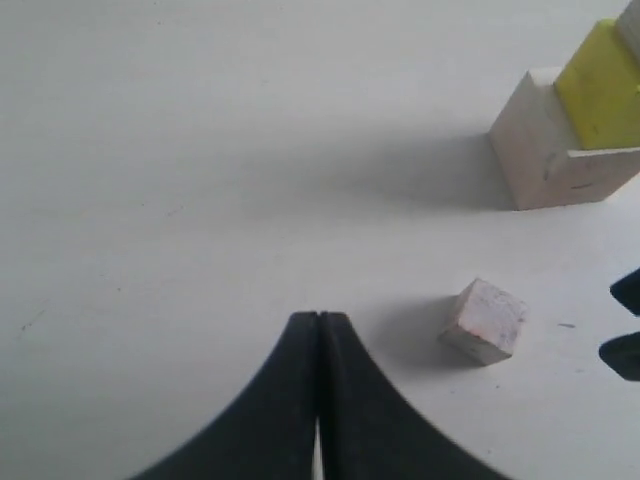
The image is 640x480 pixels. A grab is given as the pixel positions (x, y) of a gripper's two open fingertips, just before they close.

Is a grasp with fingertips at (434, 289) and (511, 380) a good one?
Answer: Yes

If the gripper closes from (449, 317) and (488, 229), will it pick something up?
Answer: No

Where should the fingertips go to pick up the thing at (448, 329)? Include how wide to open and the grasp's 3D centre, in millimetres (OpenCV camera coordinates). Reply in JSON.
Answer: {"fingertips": [[437, 304], [517, 349]], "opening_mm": 61, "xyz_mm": [112, 77, 351]}

